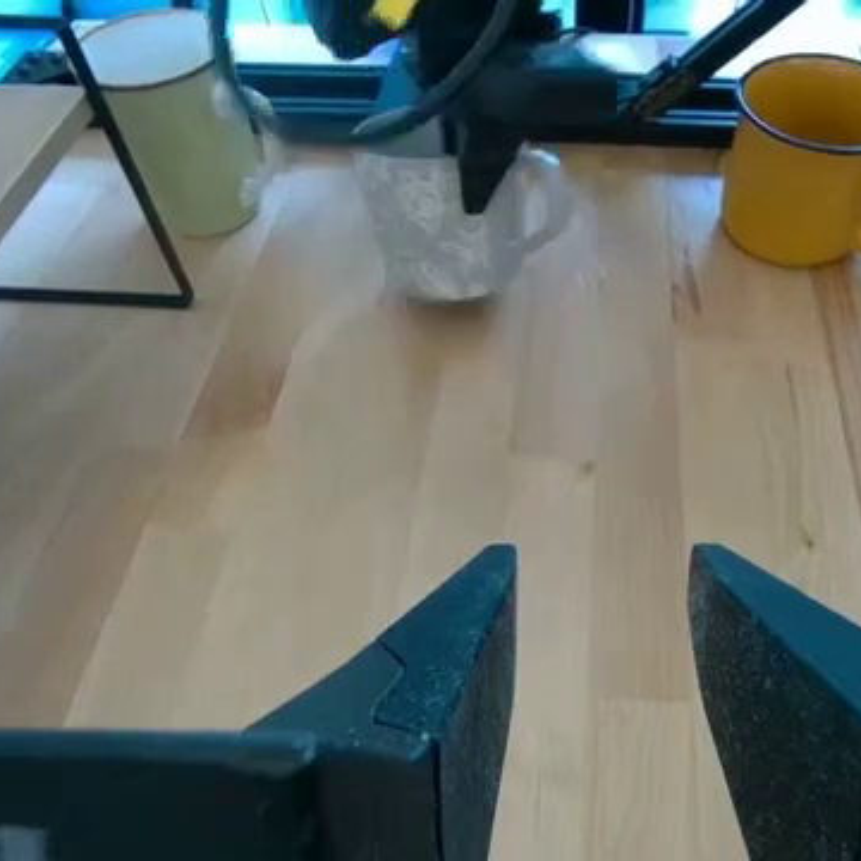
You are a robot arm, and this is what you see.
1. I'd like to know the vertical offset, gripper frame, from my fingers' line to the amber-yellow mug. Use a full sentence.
In the wrist camera image, the vertical offset of the amber-yellow mug from the gripper's pointing line is 4.4 cm up.
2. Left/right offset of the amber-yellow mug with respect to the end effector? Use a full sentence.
The left/right gap between the gripper fingers and the amber-yellow mug measures 17.1 cm right.
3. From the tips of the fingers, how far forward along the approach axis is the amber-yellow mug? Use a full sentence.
In the pointing direction, the distance still to close between the jaws and the amber-yellow mug is 40.1 cm.
